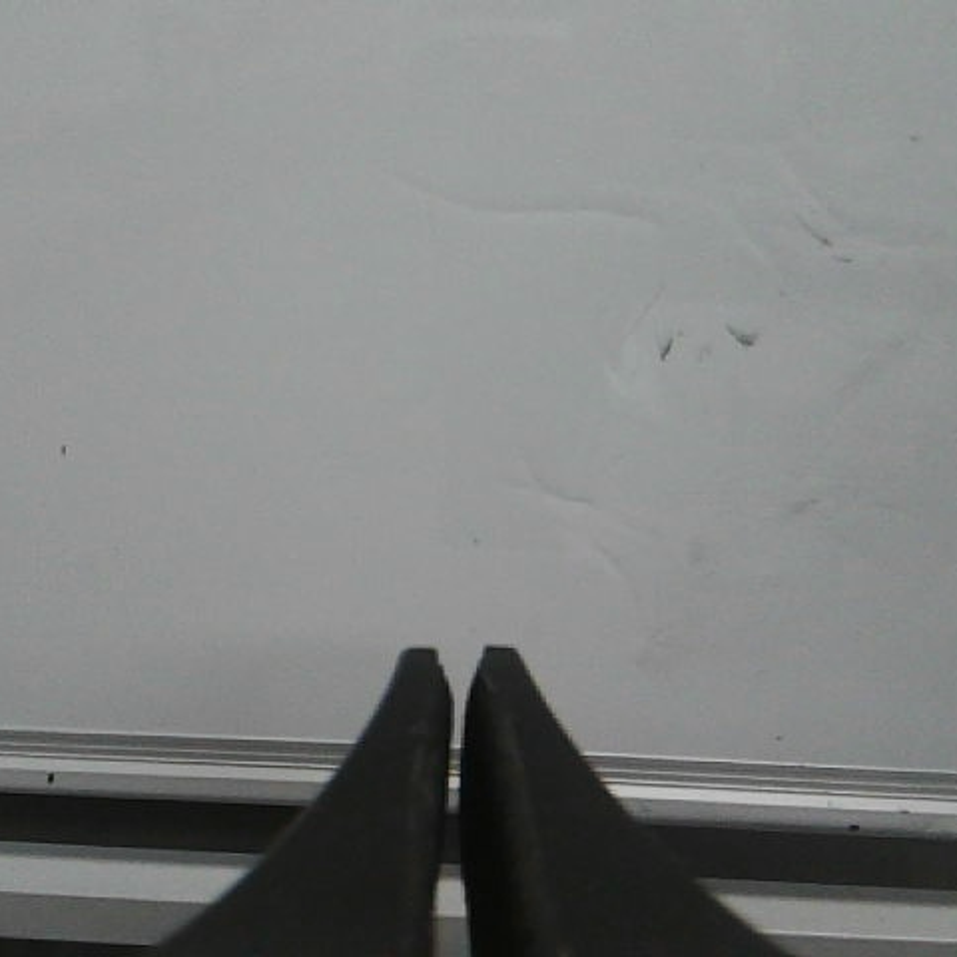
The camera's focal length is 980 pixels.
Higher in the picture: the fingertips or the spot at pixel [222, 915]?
The fingertips.
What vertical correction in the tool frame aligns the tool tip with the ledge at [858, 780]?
4.0 inches down.
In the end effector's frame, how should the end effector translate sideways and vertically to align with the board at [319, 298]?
1.2 inches to the left and 0.9 inches up.
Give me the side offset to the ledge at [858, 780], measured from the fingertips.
4.1 inches to the right.
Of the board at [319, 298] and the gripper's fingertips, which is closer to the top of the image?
The board at [319, 298].
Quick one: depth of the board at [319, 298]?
9.0 inches.
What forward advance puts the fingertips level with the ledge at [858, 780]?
4.4 inches.
